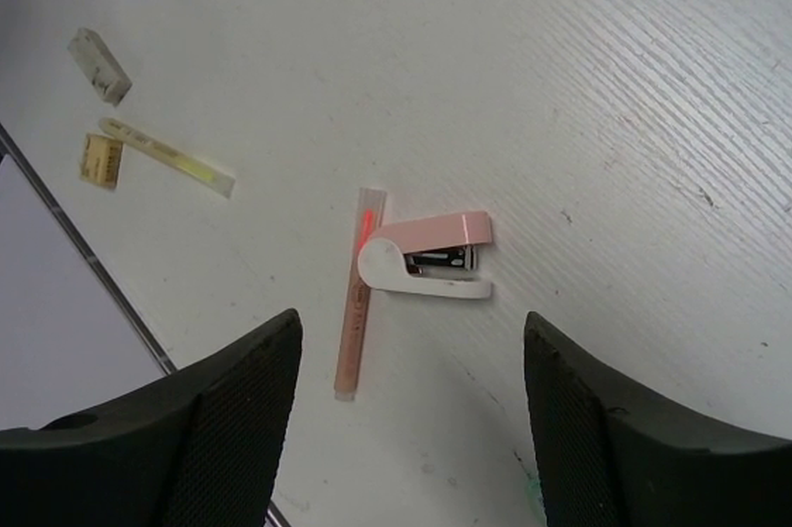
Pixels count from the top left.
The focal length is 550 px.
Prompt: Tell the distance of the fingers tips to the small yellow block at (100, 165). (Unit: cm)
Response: 32.2

